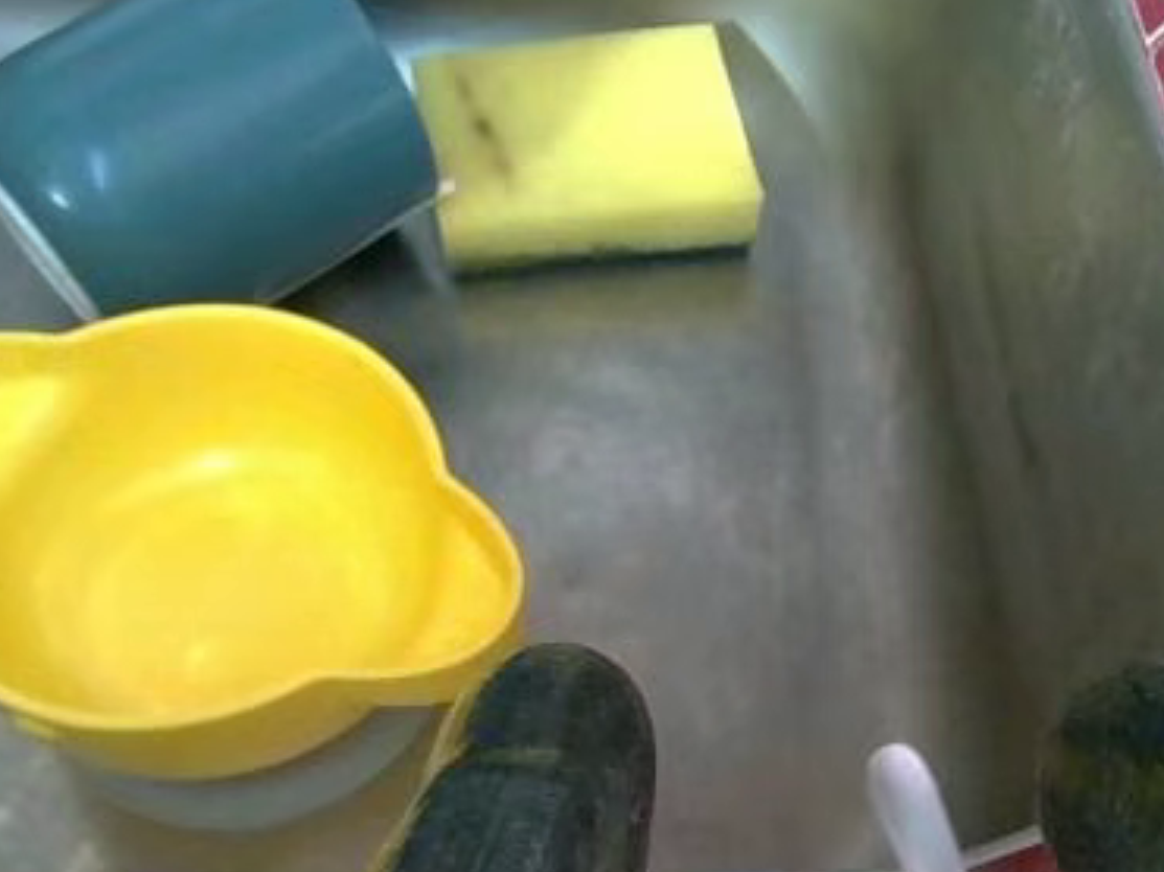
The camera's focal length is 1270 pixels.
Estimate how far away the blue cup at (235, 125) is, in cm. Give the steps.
Actual span ~ 9.3 cm
Edges: (23, 243), (380, 45)
Span in the image = sqrt((380 - 23)**2 + (243 - 45)**2) = 408 px
Depth = focal length * actual span / span in the image = 1270 * 9.3 / 408 = 28.9 cm
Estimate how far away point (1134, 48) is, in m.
0.23
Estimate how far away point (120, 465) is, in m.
0.27
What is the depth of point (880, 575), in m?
0.32
